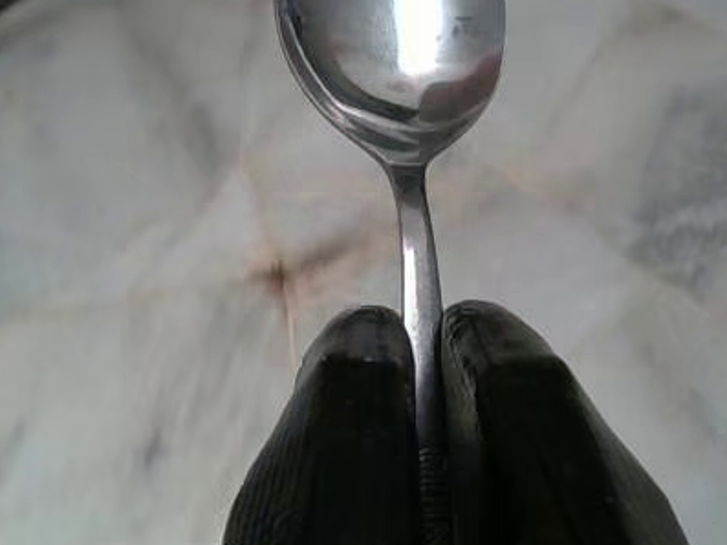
- Which one is deeper in the image, the steel spoon @ (394, 6) or pixel (163, 454)? Use a full sentence.
- Comparing how far pixel (163, 454) and the steel spoon @ (394, 6) are from the camera, the farther is pixel (163, 454).
- Estimate depth: pixel (704, 88). Answer in centimetres. Round it. Use a full sentence.
- In this image, the depth of pixel (704, 88) is roughly 80 cm.
- Range to pixel (394, 361) (centimetres)? Round it. Use a full sentence.
- The z-distance from the camera to pixel (394, 361) is 8 cm.
- From the camera, how far is pixel (167, 13) (centimetres)? Round it. Use a full sentence.
- The distance between the lens and pixel (167, 13) is 94 cm.
- What's the depth to pixel (502, 150) (centimetres)? Round it. Use a full sentence.
- The camera is separated from pixel (502, 150) by 81 cm.
